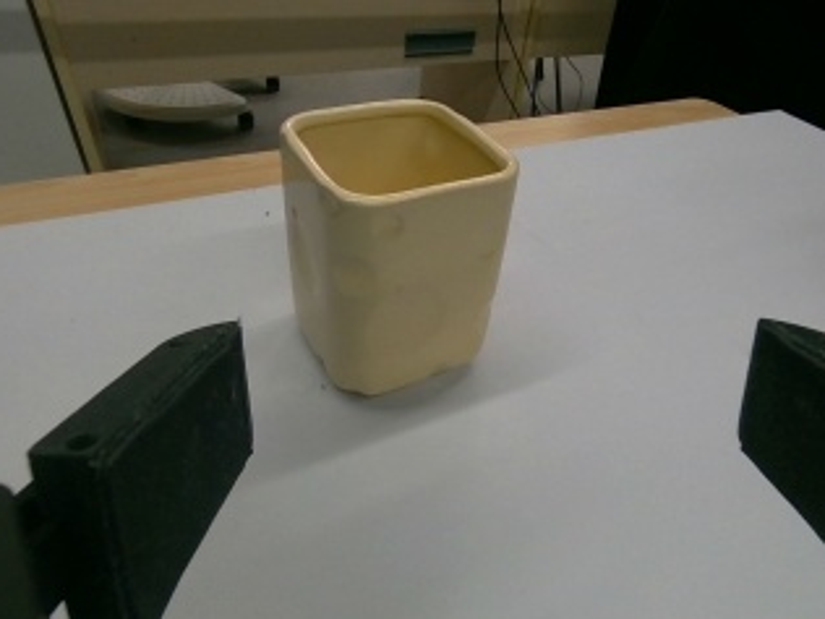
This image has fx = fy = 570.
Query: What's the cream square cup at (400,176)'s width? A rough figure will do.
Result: 9cm
